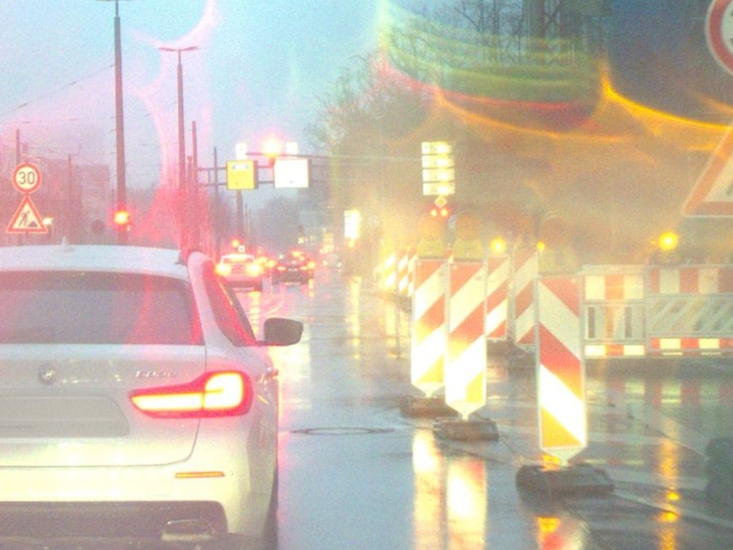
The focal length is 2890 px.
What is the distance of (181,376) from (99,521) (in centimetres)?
64

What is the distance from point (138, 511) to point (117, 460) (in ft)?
0.70

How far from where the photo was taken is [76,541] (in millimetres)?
11101

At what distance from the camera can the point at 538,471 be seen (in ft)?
56.2

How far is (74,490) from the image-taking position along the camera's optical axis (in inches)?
437

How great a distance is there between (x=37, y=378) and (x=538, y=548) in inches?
257

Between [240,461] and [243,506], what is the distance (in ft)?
0.57

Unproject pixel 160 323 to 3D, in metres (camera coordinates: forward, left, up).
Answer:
(11.14, 0.79, -0.19)

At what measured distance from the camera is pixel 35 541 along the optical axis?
36.4 feet

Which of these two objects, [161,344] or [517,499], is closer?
[161,344]

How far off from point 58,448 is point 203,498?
595 millimetres

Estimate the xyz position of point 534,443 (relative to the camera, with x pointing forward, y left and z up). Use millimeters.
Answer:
(17113, -994, -987)

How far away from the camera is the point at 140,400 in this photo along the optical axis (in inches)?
438

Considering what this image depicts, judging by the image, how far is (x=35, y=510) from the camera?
1108 cm

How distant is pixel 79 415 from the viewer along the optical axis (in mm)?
11158

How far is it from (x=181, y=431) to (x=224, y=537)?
0.44m

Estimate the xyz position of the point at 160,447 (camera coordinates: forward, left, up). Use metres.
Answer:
(11.12, 0.79, -0.66)

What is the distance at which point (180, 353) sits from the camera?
11171 millimetres

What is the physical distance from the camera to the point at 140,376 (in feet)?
36.5

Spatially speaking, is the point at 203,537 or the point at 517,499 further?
the point at 517,499
